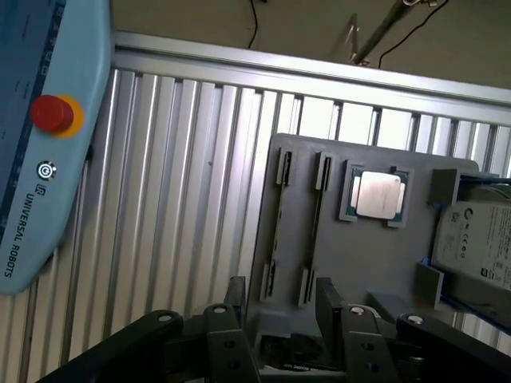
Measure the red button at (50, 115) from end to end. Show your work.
True span ≈ 2.9 cm
Edges: (43, 130), (59, 98)
Span in pixels = √((59 - 43)² + (130 - 98)²) = 36 px
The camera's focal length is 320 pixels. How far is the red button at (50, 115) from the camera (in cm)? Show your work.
Distance from the camera = focal length · true span / span in pixels = 320 · 2.9 / 36 = 25.8 cm
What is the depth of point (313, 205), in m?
0.309
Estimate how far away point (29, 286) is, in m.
0.291
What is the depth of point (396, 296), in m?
0.310
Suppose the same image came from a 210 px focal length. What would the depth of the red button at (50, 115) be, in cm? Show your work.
Distance from the camera = focal length · true span / span in pixels = 210 · 2.9 / 36 = 16.9 cm
